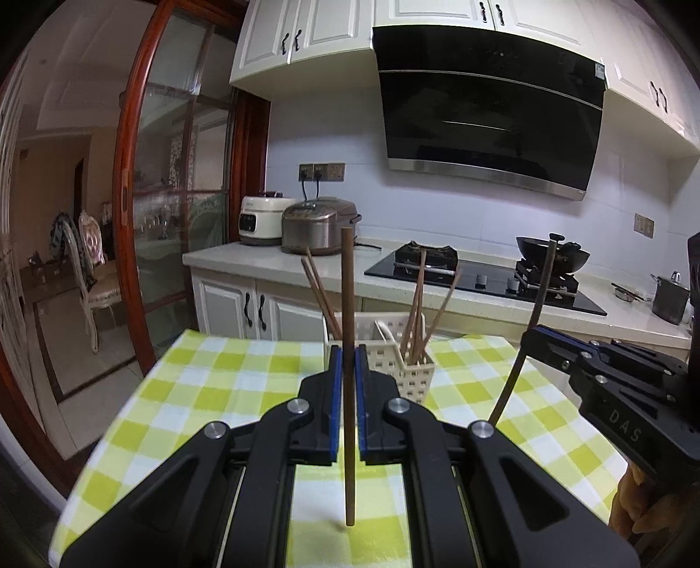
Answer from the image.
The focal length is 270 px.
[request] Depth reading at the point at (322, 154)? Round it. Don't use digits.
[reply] one hundred twenty-six centimetres
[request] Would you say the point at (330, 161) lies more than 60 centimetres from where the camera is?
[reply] yes
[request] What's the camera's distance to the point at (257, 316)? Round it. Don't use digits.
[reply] ninety-two centimetres
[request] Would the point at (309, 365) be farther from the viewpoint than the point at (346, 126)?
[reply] no
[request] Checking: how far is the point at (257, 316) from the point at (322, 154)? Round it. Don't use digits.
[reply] eighty-eight centimetres
